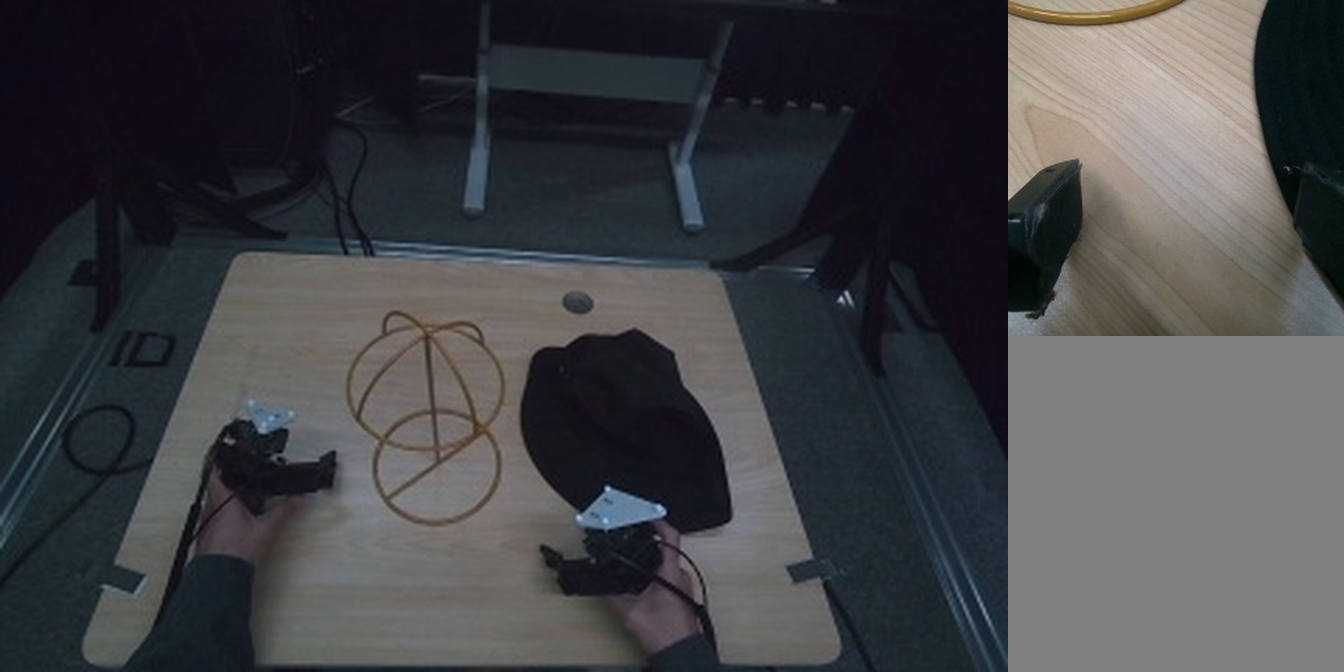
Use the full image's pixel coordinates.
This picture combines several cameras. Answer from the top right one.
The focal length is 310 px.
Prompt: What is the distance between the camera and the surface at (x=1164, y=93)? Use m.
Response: 0.134 m

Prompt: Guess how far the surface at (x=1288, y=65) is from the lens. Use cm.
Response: 13.8 cm

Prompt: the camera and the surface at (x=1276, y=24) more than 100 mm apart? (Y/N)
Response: Y

